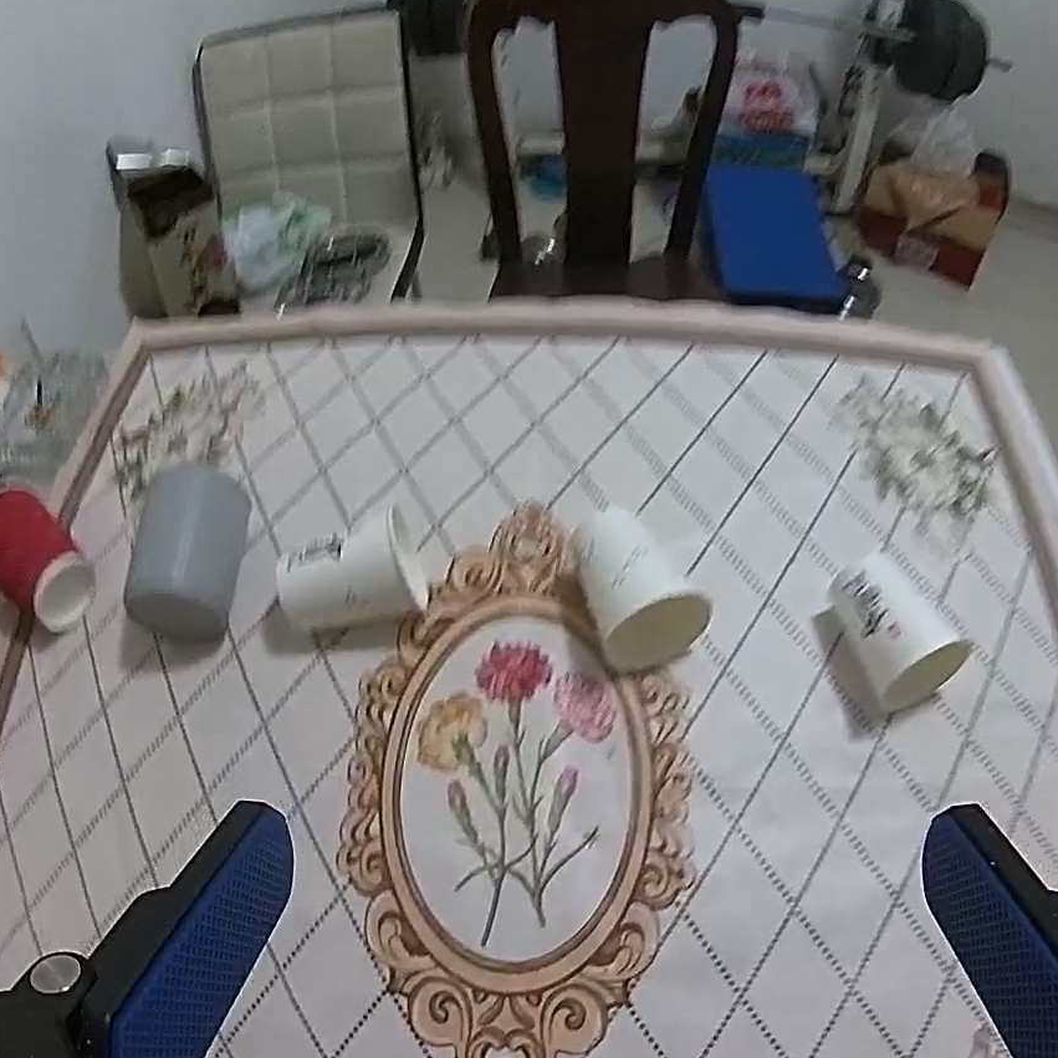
Looking at this picture, how long is the white paper cup at [649, 613]?
=> 10.3 cm.
Quick one: is the white paper cup at [649, 613] under 3.4 cm wide? Answer yes or no.
=> No.
I'm wondering how far the plain white cup at [352, 579] is from the red ribbed paper cup at [21, 551].
=> 27.9 cm.
